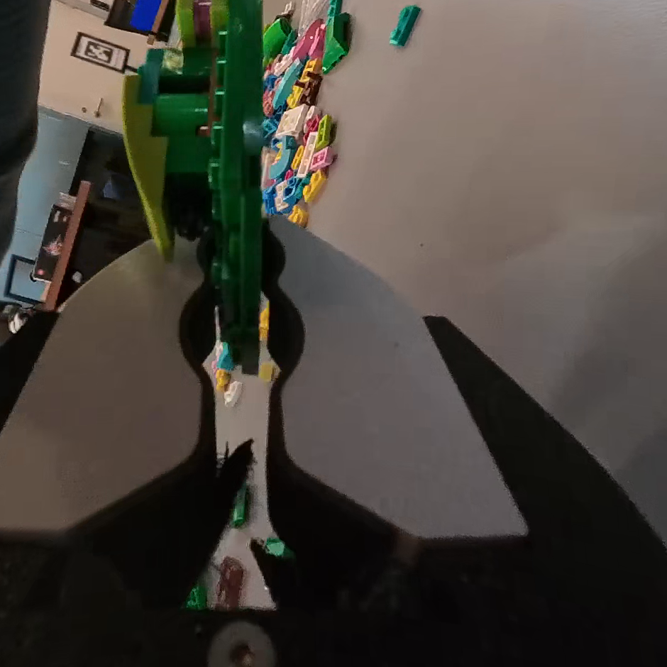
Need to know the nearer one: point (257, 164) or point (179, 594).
Point (257, 164), by the look of it.
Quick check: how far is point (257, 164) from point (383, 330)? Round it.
Roughly 3 cm.
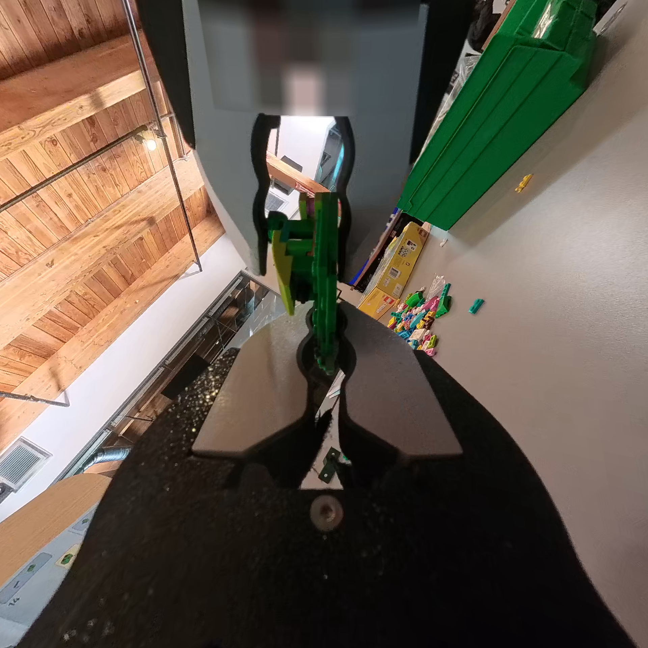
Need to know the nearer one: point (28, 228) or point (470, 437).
Point (470, 437), by the look of it.
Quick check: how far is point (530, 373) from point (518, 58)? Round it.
Roughly 40 cm.
